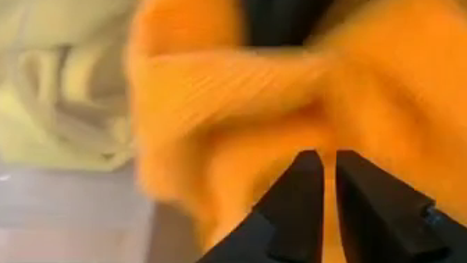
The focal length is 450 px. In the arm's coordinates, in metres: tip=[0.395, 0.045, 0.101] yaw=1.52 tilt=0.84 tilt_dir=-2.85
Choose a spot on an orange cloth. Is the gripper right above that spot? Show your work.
Orange cloth: at (424, 86)
Where the gripper would land: (395, 238)
Gap right in the image ≈ 0.026 m
Gap up in the image ≈ 0.026 m
Image right, in the arm's axes = (cos(yaw), sin(yaw)) = (cos(1.52), sin(1.52)) = (0.051, 0.999)
Image up, in the arm's axes = (-sin(yaw), cos(yaw)) = (-0.999, 0.051)
Move = gap right × image right + gap up × image up = 0.026 × (0.051, 0.999) + 0.026 × (-0.999, 0.051) = (-0.025, 0.027) m
Target = tip + move = (0.395, 0.045) + (-0.025, 0.027) = (0.370, 0.072) m
Distance to move = √((-0.025)² + 0.027²) = 0.037 m
Lined up (within 0.02 m)? 0.037 ≥ 0.02, so no
